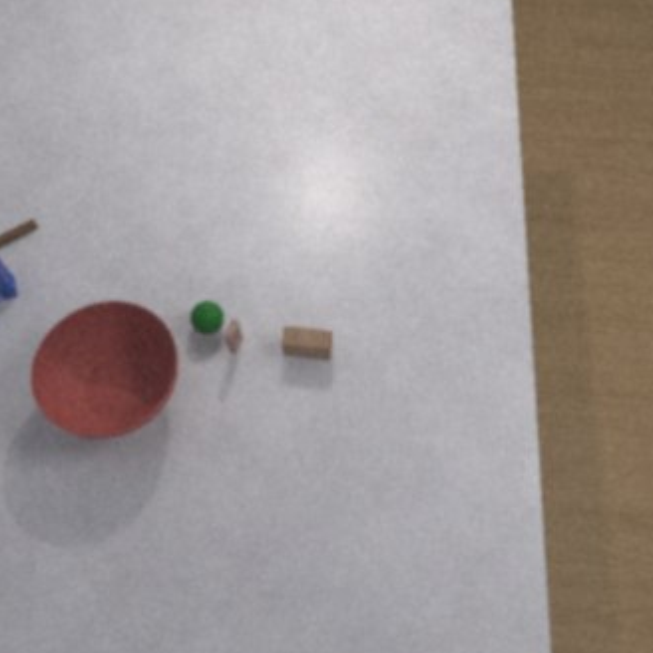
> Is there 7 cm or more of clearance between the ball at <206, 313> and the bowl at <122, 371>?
no
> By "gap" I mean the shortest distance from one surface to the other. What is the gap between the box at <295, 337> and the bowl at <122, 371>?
around 11 cm
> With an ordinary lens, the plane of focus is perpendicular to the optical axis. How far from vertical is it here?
around 65°
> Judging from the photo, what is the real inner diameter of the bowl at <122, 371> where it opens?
around 15 cm
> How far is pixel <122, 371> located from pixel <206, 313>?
around 12 cm
